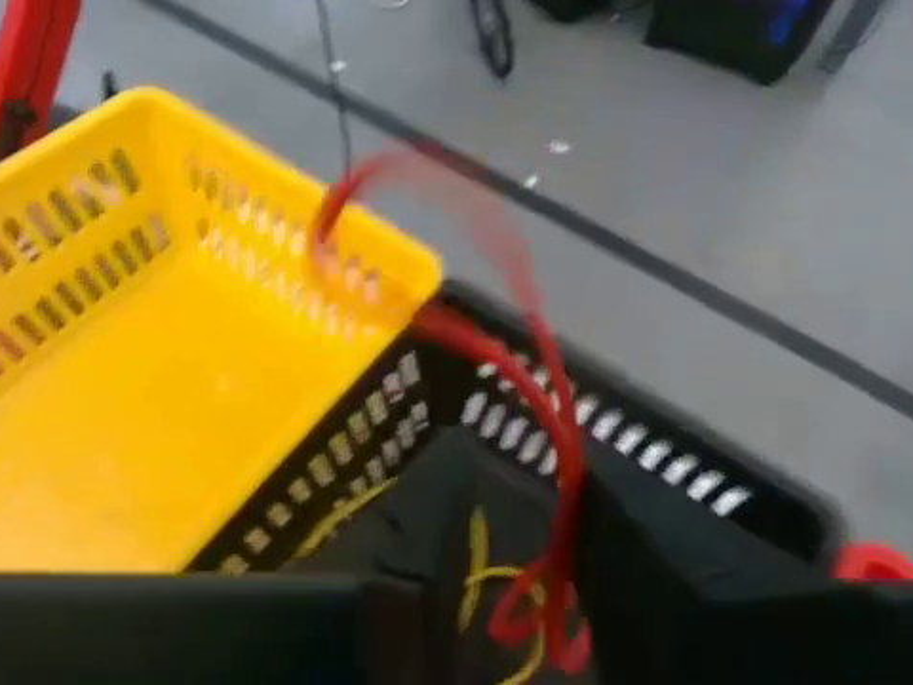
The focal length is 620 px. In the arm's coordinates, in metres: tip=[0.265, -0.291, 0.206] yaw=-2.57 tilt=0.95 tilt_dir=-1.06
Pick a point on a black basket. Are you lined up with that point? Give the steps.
Black basket: pixel (421, 391)
Spot straight below the gripper: (483, 567)
Error right in the image ≈ -0.020 m
Error up in the image ≈ 0.040 m
Image right, in the arm's axes = (cos(yaw), sin(yaw)) = (cos(-2.57), sin(-2.57)) = (-0.841, -0.541)
Image up, in the arm's axes = (-sin(yaw), cos(yaw)) = (0.541, -0.841)
Move = error right * image right + error up * image up = -0.020 * (-0.841, -0.541) + 0.040 * (0.541, -0.841) = (0.038, -0.023) m
Goal = tip + move = (0.265, -0.291) + (0.038, -0.023) = (0.303, -0.314) m
Distance to move = sqrt(0.038^2 + (-0.023)^2) = 0.044 m
Lined up (within 0.02 m)? 0.044 >= 0.02, so no
